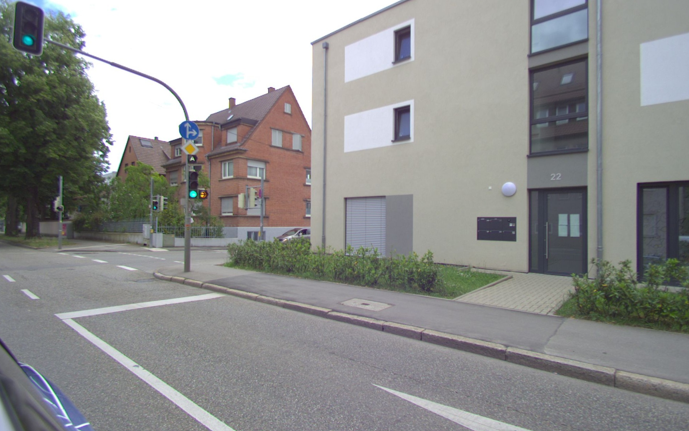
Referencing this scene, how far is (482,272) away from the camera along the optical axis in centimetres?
938

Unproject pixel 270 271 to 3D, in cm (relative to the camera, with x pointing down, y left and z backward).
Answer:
(159, 218, -1052)

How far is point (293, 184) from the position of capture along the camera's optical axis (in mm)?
31450

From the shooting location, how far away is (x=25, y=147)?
25387 mm

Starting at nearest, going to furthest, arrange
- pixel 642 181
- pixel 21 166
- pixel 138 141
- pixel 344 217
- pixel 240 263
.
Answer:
pixel 642 181 → pixel 240 263 → pixel 344 217 → pixel 21 166 → pixel 138 141

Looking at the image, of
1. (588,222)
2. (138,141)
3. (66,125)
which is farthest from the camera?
(138,141)

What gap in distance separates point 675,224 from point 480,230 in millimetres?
4479

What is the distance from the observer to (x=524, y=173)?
1051cm

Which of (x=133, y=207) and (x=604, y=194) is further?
(x=133, y=207)

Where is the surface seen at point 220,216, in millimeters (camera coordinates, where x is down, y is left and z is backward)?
(53, 9962, -28664)

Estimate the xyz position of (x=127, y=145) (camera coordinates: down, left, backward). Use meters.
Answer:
(-9.66, 31.03, -50.71)

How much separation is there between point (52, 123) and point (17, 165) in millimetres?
4166

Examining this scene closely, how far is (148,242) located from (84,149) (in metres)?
11.7

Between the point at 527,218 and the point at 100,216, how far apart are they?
32.7 meters

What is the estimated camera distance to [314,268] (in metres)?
10.7

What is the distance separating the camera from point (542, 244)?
33.8ft

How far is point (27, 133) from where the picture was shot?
80.0 ft

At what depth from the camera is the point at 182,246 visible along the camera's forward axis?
23.7 meters

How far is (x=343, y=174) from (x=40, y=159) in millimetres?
25099

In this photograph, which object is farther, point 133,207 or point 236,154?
point 133,207

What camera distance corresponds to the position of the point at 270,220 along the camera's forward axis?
29488mm

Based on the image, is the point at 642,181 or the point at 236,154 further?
the point at 236,154

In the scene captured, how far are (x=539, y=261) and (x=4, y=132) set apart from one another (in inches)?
1228
